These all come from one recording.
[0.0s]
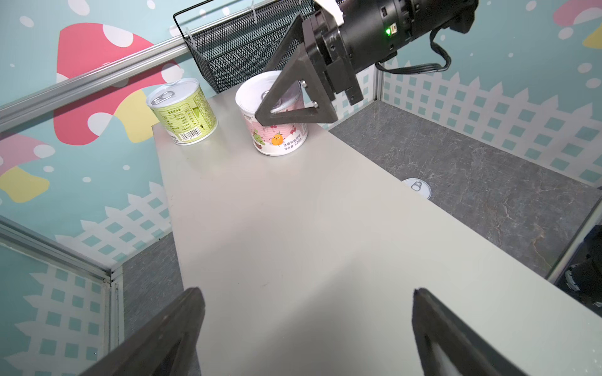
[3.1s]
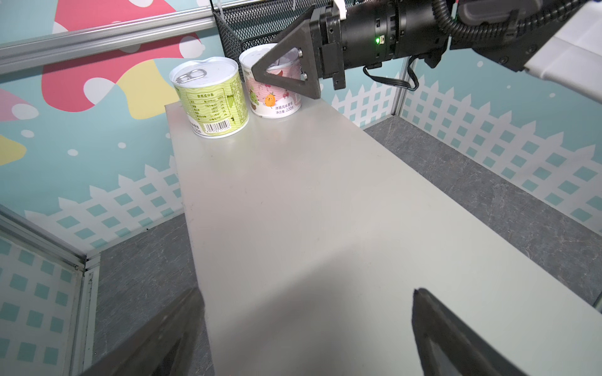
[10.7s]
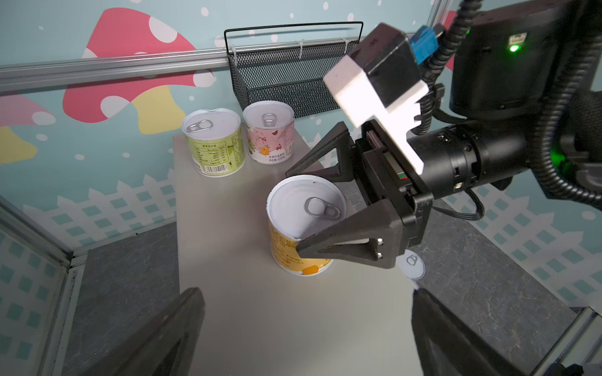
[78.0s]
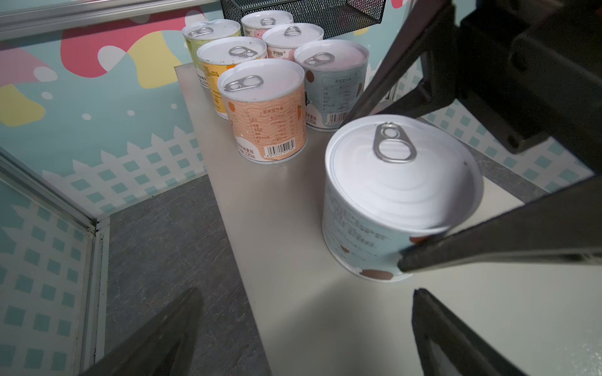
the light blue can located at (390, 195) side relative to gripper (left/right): right
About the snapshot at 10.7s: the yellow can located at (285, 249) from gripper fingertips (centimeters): 10
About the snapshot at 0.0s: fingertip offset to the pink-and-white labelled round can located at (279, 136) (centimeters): left: 3, up: 2, forward: 18
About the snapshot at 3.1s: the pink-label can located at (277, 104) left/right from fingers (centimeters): left: 3
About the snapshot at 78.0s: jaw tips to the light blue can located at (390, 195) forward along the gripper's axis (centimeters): 2
